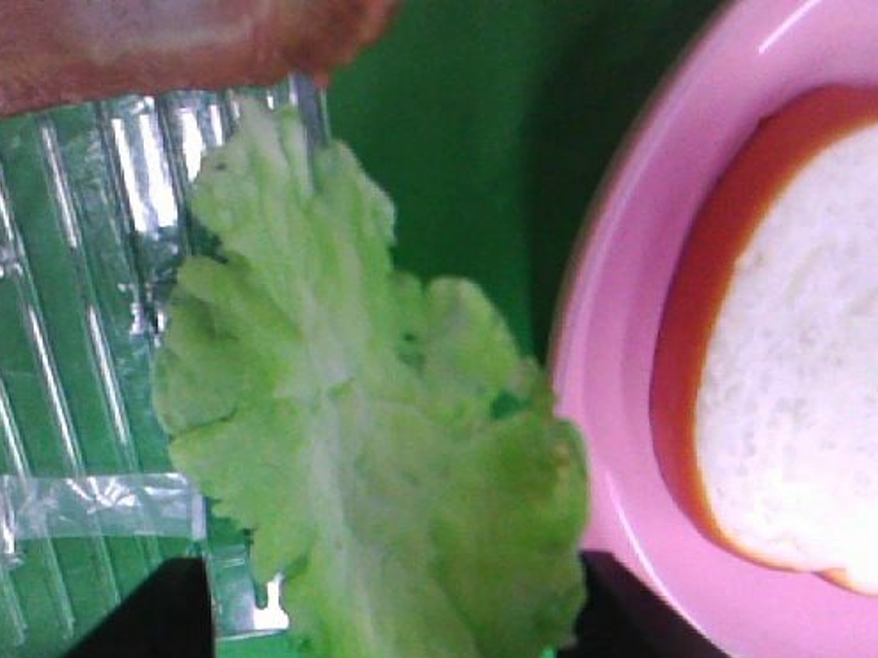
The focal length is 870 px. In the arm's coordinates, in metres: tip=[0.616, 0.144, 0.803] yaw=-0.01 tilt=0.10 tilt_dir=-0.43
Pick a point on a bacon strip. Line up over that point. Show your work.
Bacon strip: pixel (39, 54)
Where the gripper would land: (380, 617)
Error right in the image ≈ -0.054 m
Error up in the image ≈ 0.068 m
Image right, in the arm's axes = (cos(yaw), sin(yaw)) = (cos(-0.01), sin(-0.01)) = (1.000, -0.010)
Image up, in the arm's axes = (-sin(yaw), cos(yaw)) = (0.010, 1.000)
Move = error right · image right + error up · image up = -0.054 · (1.000, -0.010) + 0.068 · (0.010, 1.000) = (-0.053, 0.069) m
Goal = tip + move = (0.616, 0.144) + (-0.053, 0.069) = (0.563, 0.213) m
Distance to move = √((-0.053)² + 0.069²) = 0.087 m
Lined up before the move (within 0.02 m)? 0.087 ≥ 0.02, so no
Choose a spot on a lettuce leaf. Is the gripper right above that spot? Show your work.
Lettuce leaf: pixel (355, 407)
Where the gripper would land: (380, 617)
Error right in the image ≈ -0.003 m
Error up in the image ≈ 0.028 m
Image right, in the arm's axes = (cos(yaw), sin(yaw)) = (cos(-0.01), sin(-0.01)) = (1.000, -0.010)
Image up, in the arm's axes = (-sin(yaw), cos(yaw)) = (0.010, 1.000)
Move = error right · image right + error up · image up = -0.003 · (1.000, -0.010) + 0.028 · (0.010, 1.000) = (-0.003, 0.028) m
Goal = tip + move = (0.616, 0.144) + (-0.003, 0.028) = (0.613, 0.172) m
Distance to move = √((-0.003)² + 0.028²) = 0.028 m
Lined up (within 0.02 m)? 0.028 ≥ 0.02, so no
